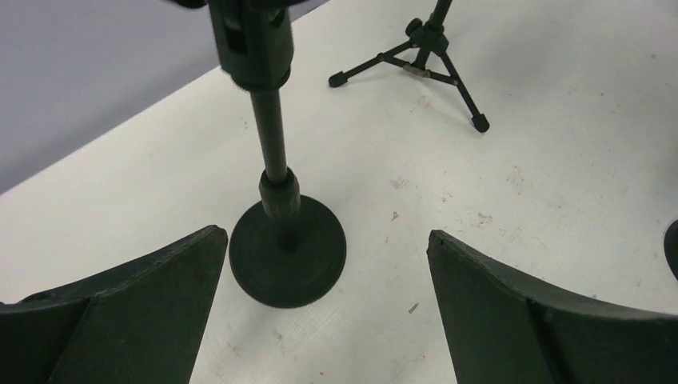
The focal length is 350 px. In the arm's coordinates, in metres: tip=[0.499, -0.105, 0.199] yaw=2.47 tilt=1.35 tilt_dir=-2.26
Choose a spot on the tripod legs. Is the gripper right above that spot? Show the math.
Tripod legs: at (424, 61)
Where the gripper would land: (315, 305)
Error right in the picture ≈ 0.119 m
Error up in the picture ≈ 0.281 m
Picture right, in the arm's axes = (cos(yaw), sin(yaw)) = (cos(2.47), sin(2.47)) = (-0.783, 0.622)
Picture up, in the arm's axes = (-sin(yaw), cos(yaw)) = (-0.622, -0.783)
Move = error right · picture right + error up · picture up = 0.119 · (-0.783, 0.622) + 0.281 · (-0.622, -0.783) = (-0.268, -0.146) m
Target = tip + move = (0.499, -0.105) + (-0.268, -0.146) = (0.231, -0.251) m
Distance to move = √((-0.268)² + (-0.146)²) = 0.305 m
Lined up (within 0.02 m)? 0.305 ≥ 0.02, so no
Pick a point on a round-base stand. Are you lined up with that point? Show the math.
Round-base stand: at (288, 256)
Where the gripper would land: (315, 305)
Error right in the picture ≈ -0.027 m
Error up in the picture ≈ 0.041 m
Picture right, in the arm's axes = (cos(yaw), sin(yaw)) = (cos(2.47), sin(2.47)) = (-0.783, 0.622)
Picture up, in the arm's axes = (-sin(yaw), cos(yaw)) = (-0.622, -0.783)
Move = error right · picture right + error up · picture up = -0.027 · (-0.783, 0.622) + 0.041 · (-0.622, -0.783) = (-0.004, -0.049) m
Target = tip + move = (0.499, -0.105) + (-0.004, -0.049) = (0.495, -0.154) m
Distance to move = √((-0.004)² + (-0.049)²) = 0.049 m
Lined up (within 0.02 m)? 0.049 ≥ 0.02, so no
